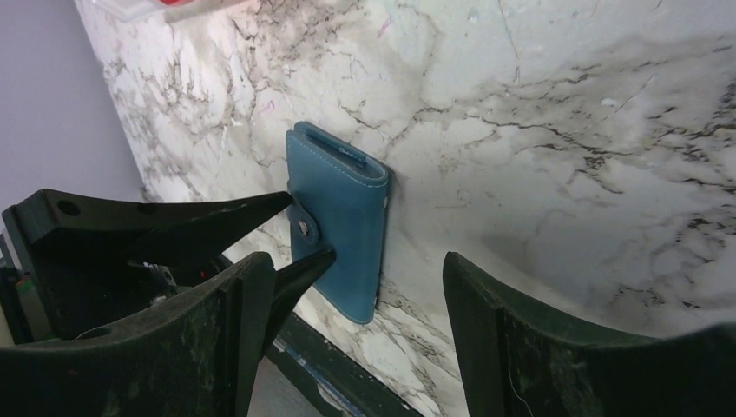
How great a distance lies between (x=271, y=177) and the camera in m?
0.283

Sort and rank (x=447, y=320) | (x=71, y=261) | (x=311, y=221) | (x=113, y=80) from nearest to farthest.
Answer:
1. (x=71, y=261)
2. (x=447, y=320)
3. (x=311, y=221)
4. (x=113, y=80)

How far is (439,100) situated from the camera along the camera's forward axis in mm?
147

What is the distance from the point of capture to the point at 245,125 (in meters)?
0.284

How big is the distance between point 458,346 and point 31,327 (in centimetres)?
14.7

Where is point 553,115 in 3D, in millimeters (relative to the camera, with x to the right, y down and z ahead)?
(58, -30, 118)

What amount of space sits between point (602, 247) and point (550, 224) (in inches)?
0.69

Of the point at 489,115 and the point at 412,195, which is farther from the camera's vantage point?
the point at 412,195

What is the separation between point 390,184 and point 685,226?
0.116m

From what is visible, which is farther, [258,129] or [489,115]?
[258,129]

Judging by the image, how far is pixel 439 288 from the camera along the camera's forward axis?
18.9 centimetres

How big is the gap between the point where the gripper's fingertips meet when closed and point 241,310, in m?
0.051

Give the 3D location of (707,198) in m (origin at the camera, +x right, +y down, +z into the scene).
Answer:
(0.088, -0.003, 0.097)

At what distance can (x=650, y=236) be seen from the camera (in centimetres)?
11.0

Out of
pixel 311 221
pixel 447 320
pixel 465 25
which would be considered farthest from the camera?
pixel 311 221

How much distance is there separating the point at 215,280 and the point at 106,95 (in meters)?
0.718

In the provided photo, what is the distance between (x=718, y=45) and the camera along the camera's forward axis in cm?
8.6

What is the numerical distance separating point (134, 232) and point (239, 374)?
0.094 meters

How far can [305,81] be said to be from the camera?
0.681ft

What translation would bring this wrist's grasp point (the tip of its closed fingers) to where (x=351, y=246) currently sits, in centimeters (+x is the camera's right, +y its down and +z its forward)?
(-0.5, 0.0, 5.2)

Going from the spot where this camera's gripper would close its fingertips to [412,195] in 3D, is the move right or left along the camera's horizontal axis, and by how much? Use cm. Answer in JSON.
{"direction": "right", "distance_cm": 2.5}

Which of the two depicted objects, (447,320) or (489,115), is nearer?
(489,115)

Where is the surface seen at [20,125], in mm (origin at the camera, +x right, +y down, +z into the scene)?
(-554, -135, 590)

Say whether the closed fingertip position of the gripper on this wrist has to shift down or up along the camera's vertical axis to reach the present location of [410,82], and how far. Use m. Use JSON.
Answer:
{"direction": "up", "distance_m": 0.072}

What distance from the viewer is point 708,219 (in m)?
0.098

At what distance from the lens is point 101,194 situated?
69.4 cm

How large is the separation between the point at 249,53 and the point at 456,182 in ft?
0.549
